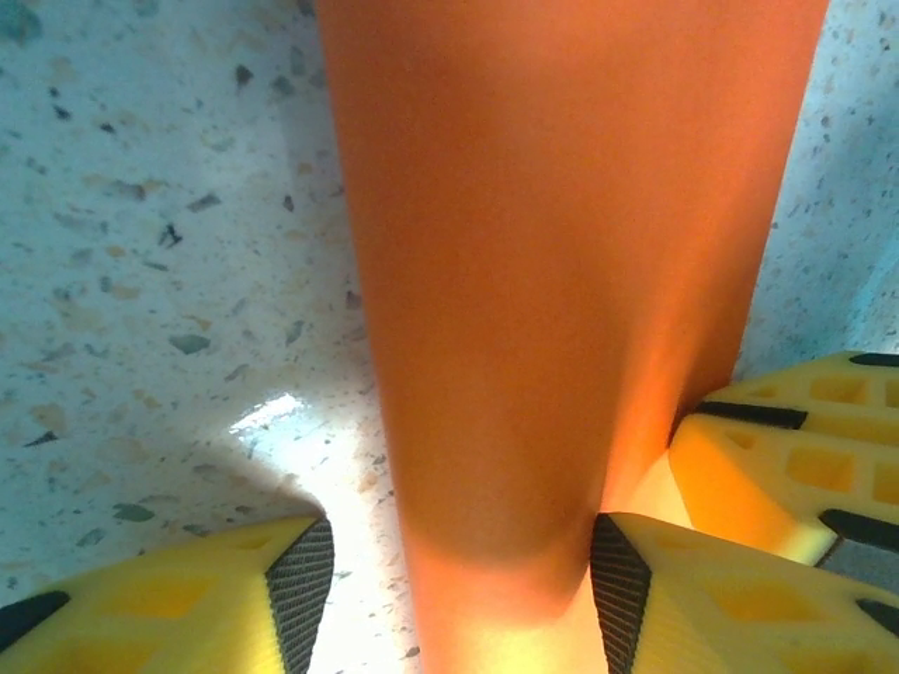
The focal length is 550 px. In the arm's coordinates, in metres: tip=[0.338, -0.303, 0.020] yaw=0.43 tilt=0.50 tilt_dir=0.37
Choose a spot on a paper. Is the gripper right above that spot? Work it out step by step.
Paper: pixel (562, 253)
Spot straight below the gripper: (453, 532)
Offset right in the image ≈ 0.018 m
Offset up in the image ≈ 0.048 m
Image right, in the arm's axes = (cos(yaw), sin(yaw)) = (cos(0.43), sin(0.43)) = (0.909, 0.417)
Image up, in the arm's axes = (-sin(yaw), cos(yaw)) = (-0.417, 0.909)
Move = offset right × image right + offset up × image up = 0.018 × (0.909, 0.417) + 0.048 × (-0.417, 0.909) = (-0.004, 0.051) m
Goal = tip + move = (0.338, -0.303) + (-0.004, 0.051) = (0.334, -0.252) m
Distance to move = √((-0.004)² + 0.051²) = 0.051 m
Lined up (within 0.02 m)? 0.051 ≥ 0.02, so no
